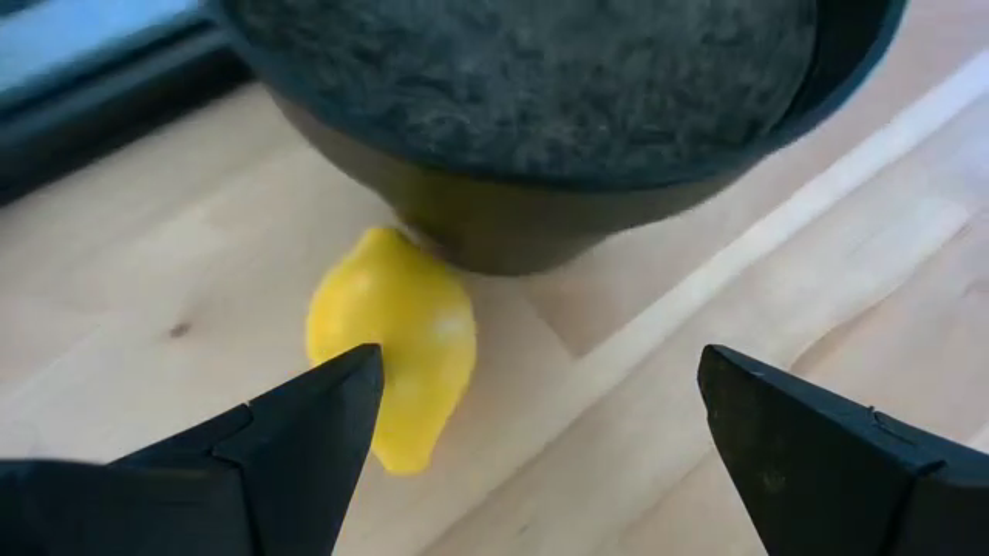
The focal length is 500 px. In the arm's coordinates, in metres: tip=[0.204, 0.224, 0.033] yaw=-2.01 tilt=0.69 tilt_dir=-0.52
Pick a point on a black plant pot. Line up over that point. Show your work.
Black plant pot: at (506, 221)
Going straight down, the gripper lands at: (519, 398)
Gap right in the picture ≈ -0.011 m
Gap up in the picture ≈ 0.018 m
Picture right, in the arm's axes = (cos(yaw), sin(yaw)) = (cos(-2.01), sin(-2.01)) = (-0.425, -0.905)
Picture up, in the arm's axes = (-sin(yaw), cos(yaw)) = (0.905, -0.425)
Move = gap right * picture right + gap up * picture up = -0.011 * (-0.425, -0.905) + 0.018 * (0.905, -0.425) = (0.021, 0.002) m
Target = tip + move = (0.204, 0.224) + (0.021, 0.002) = (0.225, 0.226) m
Length of the move = sqrt(0.021^2 + 0.002^2) = 0.021 m
Lined up before moving (within 0.02 m)? 0.021 >= 0.02, so no
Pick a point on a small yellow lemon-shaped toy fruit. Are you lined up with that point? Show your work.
Small yellow lemon-shaped toy fruit: at (390, 300)
Going straight down, the gripper lands at: (519, 398)
Gap right in the picture ≈ -0.038 m
Gap up in the picture ≈ 0.021 m
Picture right, in the arm's axes = (cos(yaw), sin(yaw)) = (cos(-2.01), sin(-2.01)) = (-0.425, -0.905)
Picture up, in the arm's axes = (-sin(yaw), cos(yaw)) = (0.905, -0.425)
Move = gap right * picture right + gap up * picture up = -0.038 * (-0.425, -0.905) + 0.021 * (0.905, -0.425) = (0.035, 0.025) m
Target = tip + move = (0.204, 0.224) + (0.035, 0.025) = (0.239, 0.249) m
Length of the move = sqrt(0.035^2 + 0.025^2) = 0.043 m
Lined up (within 0.02 m)? 0.043 >= 0.02, so no
